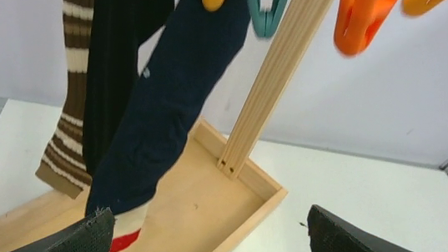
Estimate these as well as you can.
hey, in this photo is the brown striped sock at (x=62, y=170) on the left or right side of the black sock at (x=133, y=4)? left
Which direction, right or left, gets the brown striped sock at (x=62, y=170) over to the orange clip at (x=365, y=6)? right
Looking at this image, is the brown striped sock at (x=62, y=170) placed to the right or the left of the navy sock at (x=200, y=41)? left
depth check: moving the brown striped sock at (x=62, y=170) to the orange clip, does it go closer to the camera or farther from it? closer
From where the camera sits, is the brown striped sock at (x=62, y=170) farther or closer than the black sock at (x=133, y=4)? farther
